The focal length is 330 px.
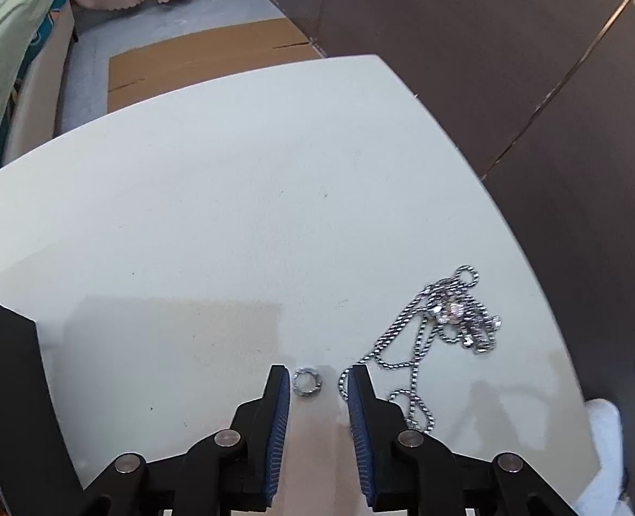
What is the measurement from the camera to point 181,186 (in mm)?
170

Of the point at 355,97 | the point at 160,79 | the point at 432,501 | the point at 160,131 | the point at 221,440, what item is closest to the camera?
the point at 432,501

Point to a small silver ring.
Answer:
(307, 381)

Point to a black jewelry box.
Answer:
(6, 400)

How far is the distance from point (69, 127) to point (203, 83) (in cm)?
85.9

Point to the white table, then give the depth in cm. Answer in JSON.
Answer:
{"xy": [205, 216], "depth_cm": 16.4}

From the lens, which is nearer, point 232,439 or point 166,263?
point 232,439

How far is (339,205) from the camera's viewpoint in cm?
17.8

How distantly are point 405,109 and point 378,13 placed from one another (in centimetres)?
65.9

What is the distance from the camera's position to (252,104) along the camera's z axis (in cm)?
20.1

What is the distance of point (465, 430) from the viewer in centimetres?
13.7

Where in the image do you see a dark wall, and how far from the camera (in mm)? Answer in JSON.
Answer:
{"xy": [529, 49], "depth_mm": 371}

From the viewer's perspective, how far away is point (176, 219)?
161mm

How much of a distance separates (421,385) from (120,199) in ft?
0.613

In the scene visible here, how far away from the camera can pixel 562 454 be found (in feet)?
0.432

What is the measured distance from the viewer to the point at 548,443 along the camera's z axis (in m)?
0.135

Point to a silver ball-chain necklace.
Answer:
(443, 324)

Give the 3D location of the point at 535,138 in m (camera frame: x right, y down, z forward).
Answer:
(0.359, -0.207, 0.441)

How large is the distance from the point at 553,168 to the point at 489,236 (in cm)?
39.5

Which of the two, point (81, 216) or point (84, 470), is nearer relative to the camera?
point (84, 470)

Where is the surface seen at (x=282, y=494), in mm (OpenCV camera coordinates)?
(-15, 101, 116)

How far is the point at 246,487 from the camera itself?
2.32 inches
